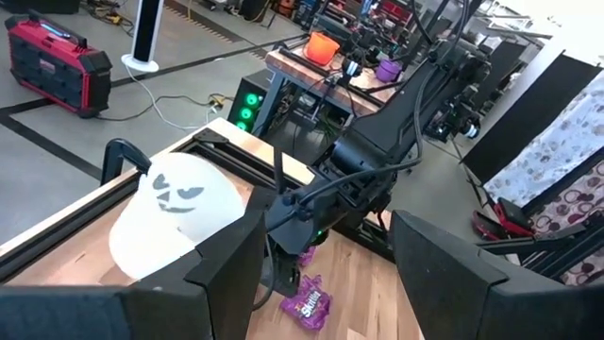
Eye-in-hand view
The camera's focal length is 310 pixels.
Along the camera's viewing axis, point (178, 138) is 2.1 m out.
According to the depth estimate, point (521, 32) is 4.0 m from the camera.
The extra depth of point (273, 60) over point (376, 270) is 0.9 m.
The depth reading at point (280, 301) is 0.5 m.
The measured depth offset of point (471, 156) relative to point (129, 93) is 1.4 m.
